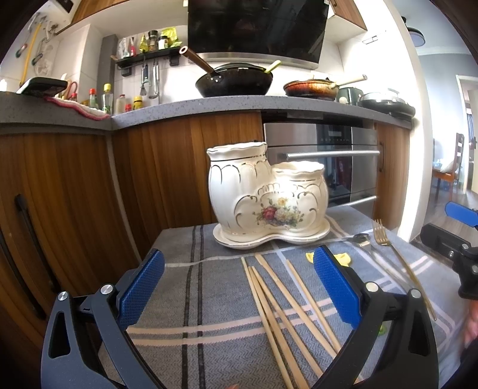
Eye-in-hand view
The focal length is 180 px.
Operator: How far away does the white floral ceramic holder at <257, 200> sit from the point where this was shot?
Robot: 23.2 cm
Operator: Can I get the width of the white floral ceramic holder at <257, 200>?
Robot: 16.3 cm
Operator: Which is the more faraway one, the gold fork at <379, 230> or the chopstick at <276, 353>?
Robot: the gold fork
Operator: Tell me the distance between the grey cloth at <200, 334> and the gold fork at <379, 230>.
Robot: 32.5 cm
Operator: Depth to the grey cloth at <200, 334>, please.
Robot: 13.5 cm
